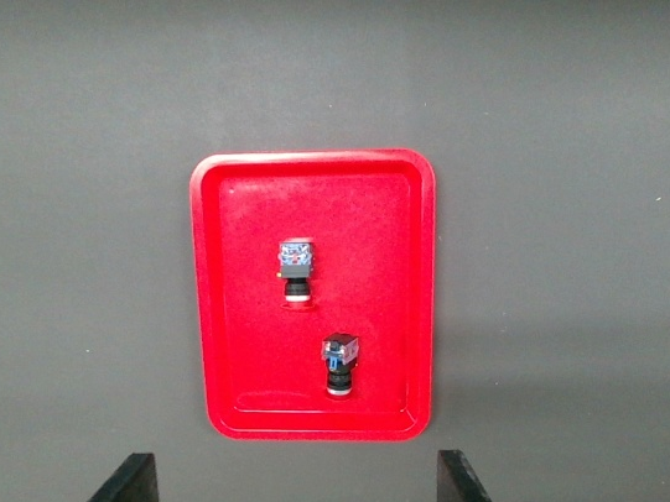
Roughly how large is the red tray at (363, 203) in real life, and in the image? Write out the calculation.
Real size ≈ 33.1 cm
Edge pixels: (312, 152), (312, 438)
Size in pixels = 438 - 152 = 286 px
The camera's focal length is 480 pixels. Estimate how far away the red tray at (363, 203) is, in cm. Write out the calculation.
Depth = focal length · real size / size in pixels = 480 · 33.1 / 286 = 55.6 cm
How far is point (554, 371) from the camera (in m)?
0.566
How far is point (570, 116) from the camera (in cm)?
50.9
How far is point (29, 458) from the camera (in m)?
0.637
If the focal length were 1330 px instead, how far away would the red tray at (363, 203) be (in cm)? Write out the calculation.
Depth = focal length · real size / size in pixels = 1330 · 33.1 / 286 = 153.9 cm
